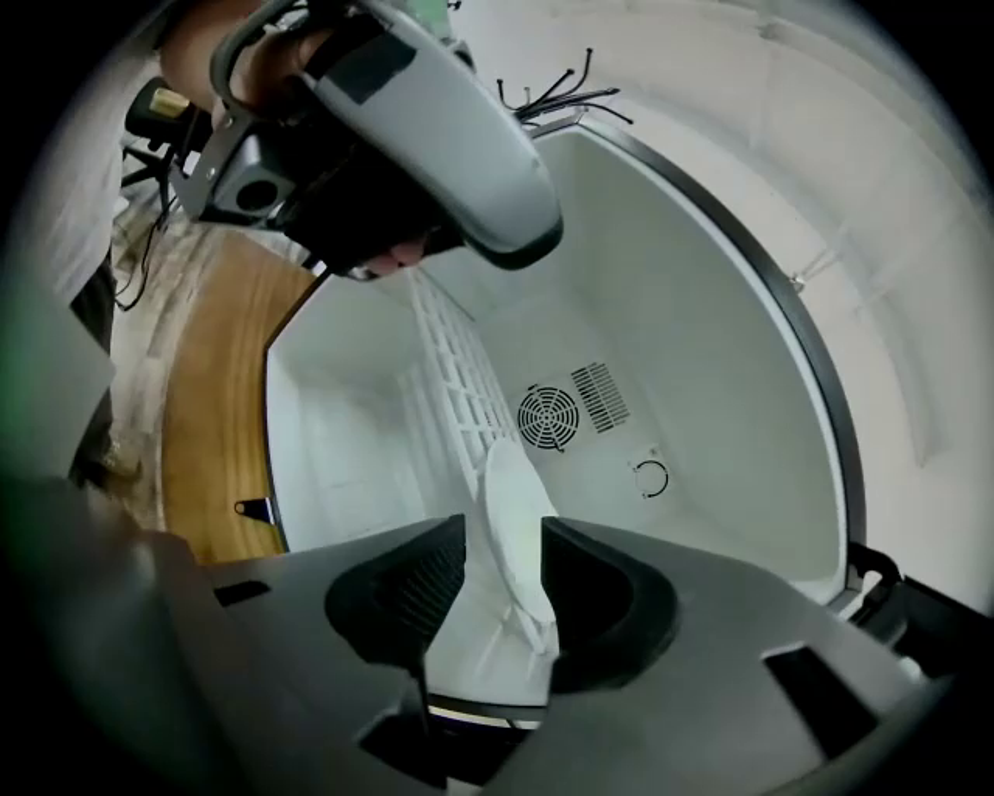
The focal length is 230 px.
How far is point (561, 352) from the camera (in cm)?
31.6
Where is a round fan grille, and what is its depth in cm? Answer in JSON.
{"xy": [549, 415], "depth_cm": 30.8}
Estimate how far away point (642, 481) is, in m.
0.26
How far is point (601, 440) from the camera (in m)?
0.29
